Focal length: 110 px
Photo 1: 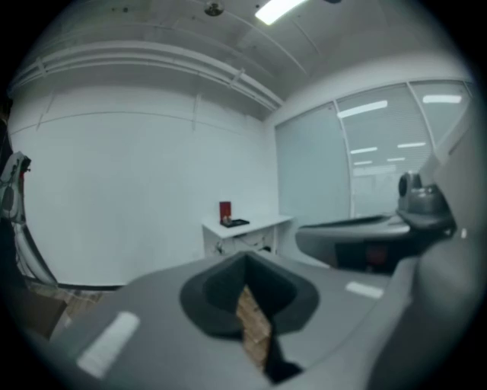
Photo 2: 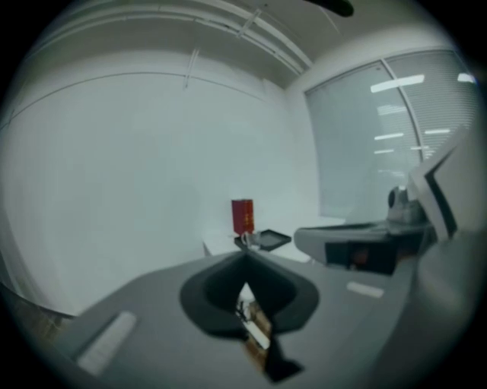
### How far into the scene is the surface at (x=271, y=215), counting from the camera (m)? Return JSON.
{"estimate_m": 1.15}

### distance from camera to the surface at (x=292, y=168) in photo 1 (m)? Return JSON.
{"estimate_m": 1.70}

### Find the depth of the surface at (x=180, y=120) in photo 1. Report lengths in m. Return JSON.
{"estimate_m": 1.24}

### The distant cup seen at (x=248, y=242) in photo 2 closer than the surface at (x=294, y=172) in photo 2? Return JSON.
{"estimate": true}

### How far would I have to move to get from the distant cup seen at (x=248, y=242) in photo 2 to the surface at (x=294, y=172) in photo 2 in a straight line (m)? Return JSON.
{"estimate_m": 1.13}

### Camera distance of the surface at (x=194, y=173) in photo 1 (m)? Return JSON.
{"estimate_m": 1.38}

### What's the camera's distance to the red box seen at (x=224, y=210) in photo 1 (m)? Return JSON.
{"estimate_m": 1.44}

